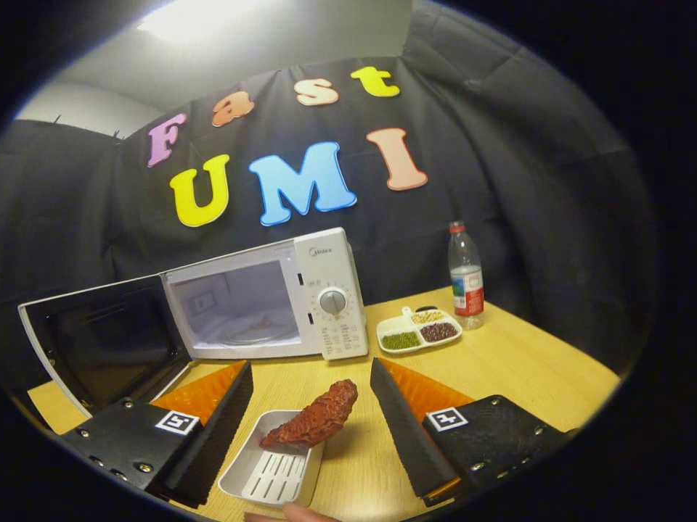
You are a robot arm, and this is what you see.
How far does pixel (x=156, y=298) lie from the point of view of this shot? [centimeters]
approximately 35.7 centimetres

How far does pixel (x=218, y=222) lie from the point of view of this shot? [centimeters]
approximately 80.3 centimetres

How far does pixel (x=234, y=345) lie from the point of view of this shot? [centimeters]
approximately 41.3 centimetres

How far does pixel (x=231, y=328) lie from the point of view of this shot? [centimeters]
approximately 51.0 centimetres

